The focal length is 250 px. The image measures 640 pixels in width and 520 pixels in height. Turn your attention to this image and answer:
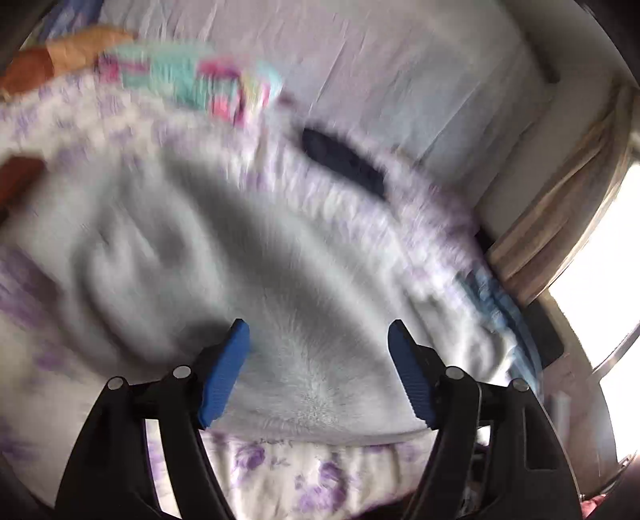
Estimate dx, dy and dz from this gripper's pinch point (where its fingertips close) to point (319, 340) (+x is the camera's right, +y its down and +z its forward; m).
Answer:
(0.001, 0.022, 0.045)

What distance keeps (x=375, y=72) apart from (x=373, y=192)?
1.624 ft

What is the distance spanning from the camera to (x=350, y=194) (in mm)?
532

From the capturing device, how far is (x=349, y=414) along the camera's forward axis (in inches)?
5.91

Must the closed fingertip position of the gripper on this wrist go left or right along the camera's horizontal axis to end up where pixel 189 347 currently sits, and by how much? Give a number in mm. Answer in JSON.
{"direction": "left", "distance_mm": 74}

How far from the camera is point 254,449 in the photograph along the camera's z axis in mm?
115

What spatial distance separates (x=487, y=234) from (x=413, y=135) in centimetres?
61.8

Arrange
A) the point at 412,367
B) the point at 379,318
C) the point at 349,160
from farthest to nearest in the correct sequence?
1. the point at 349,160
2. the point at 379,318
3. the point at 412,367

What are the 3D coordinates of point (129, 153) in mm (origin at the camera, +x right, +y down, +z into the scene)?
(-211, -122, 194)

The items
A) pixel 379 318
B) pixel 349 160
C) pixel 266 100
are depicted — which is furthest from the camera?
pixel 349 160

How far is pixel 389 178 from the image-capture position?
771mm

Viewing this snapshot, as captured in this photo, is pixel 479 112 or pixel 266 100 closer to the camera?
pixel 266 100

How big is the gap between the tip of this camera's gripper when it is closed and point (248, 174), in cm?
26.3

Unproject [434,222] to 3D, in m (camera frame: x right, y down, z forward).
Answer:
(0.434, -0.151, 0.838)

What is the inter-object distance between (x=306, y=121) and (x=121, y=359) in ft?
2.713

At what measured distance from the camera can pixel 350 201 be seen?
0.499m

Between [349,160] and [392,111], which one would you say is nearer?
[349,160]

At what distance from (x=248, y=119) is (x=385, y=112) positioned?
1.870 feet

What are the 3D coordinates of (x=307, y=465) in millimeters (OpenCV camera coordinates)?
(-7, 134, 123)

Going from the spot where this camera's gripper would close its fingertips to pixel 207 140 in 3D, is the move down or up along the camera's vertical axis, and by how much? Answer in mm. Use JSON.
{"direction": "up", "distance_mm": 214}

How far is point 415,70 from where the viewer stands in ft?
2.106

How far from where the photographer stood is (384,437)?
15.6 centimetres

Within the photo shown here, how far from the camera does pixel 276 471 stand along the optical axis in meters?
0.111

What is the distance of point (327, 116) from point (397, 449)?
0.932 metres

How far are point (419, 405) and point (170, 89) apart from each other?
584mm

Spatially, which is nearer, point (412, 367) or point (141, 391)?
point (141, 391)

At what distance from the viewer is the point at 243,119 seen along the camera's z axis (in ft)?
1.359
